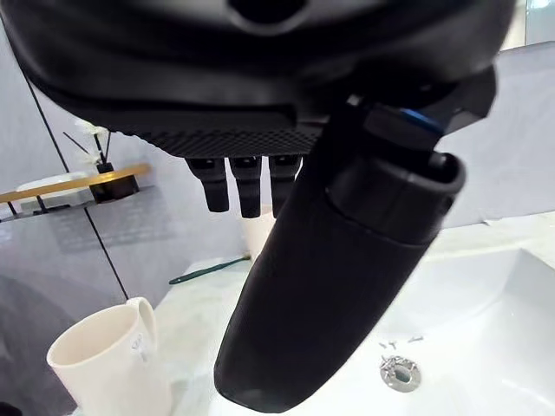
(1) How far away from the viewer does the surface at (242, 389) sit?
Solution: About 8.8 cm.
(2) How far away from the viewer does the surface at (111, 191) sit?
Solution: About 55.0 cm.
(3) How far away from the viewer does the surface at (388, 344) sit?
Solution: About 48.3 cm.
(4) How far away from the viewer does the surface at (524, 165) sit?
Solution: About 50.0 cm.
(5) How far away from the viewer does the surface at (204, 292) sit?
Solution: About 56.4 cm.
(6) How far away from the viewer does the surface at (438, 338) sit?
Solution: About 46.2 cm.
